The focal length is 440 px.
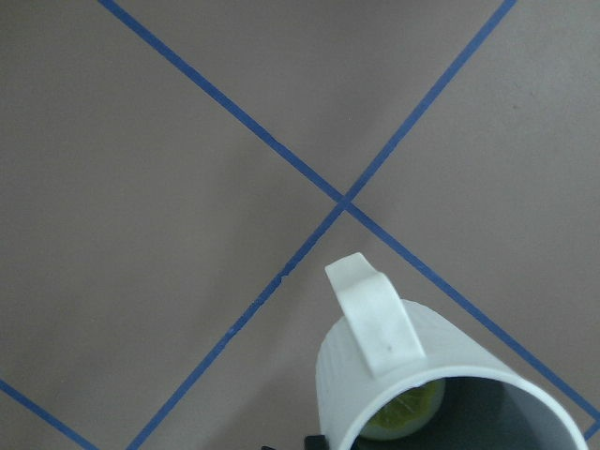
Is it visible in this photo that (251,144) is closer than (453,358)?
No

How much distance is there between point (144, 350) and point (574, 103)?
522 mm

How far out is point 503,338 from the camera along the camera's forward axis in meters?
0.48

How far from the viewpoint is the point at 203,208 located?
0.45 m

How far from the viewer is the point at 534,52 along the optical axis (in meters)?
0.44

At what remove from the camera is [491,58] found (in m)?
0.44

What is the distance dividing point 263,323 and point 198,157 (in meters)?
0.19

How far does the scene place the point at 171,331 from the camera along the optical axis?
1.551 feet

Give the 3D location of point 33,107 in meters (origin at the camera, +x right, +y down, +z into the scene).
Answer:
(-0.268, -0.121, 0.436)

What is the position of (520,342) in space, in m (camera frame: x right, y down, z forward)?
(0.244, 0.128, 0.483)

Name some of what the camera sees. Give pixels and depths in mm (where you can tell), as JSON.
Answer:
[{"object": "lemon", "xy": [408, 414], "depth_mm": 224}, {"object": "cup", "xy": [449, 376]}]

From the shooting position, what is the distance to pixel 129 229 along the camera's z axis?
17.95 inches

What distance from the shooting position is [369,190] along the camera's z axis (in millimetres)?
455

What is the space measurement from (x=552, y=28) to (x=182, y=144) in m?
0.39

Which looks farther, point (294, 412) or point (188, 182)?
point (294, 412)

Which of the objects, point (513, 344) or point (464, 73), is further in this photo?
point (513, 344)

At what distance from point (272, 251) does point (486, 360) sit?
0.32 metres

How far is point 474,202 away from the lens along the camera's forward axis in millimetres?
459
